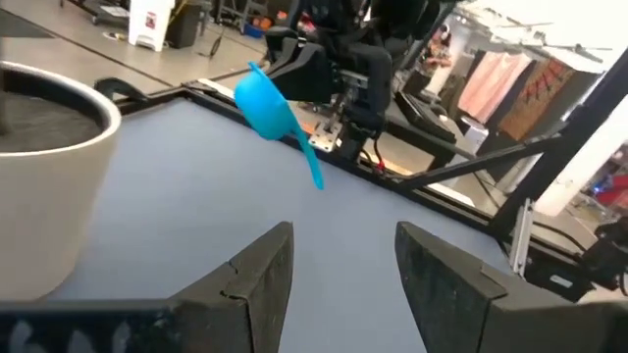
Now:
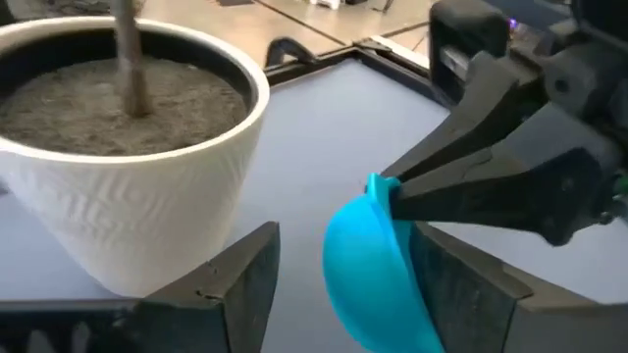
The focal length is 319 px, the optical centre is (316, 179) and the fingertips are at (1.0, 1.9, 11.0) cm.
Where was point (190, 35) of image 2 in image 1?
[33, 72]
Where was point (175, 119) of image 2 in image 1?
[34, 136]
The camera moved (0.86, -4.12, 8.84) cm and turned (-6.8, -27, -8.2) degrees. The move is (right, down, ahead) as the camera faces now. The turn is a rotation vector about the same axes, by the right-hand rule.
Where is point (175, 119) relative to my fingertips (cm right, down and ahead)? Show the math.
Same point in image 1: (34, 136)
Lens distortion: small
Without the rotation = (34, 136) rotated by (6.8, 27, 8.2) degrees = (239, 88)
Shift in x = 239 - 175 = 64 px
Pixels from centre = 239 - 316 = -77 px
Depth = (focal length · move right - pixels from centre · move ahead) / shift = (319 · 0.86 - (-77) · 8.84) / 64 = (274.34 - (-680.68)) / 64 = 955.02 / 64 = 14.9 cm
Right of the camera ≈ -6.7 cm
Down from the camera ≈ -2.9 cm
From the fingertips = (right, down, depth) - fingertips = (-6.7, -2.9, 14.9) - (1.0, 1.9, 11.0) = (-7.7, -4.8, 3.9) cm
Between the fingers? no
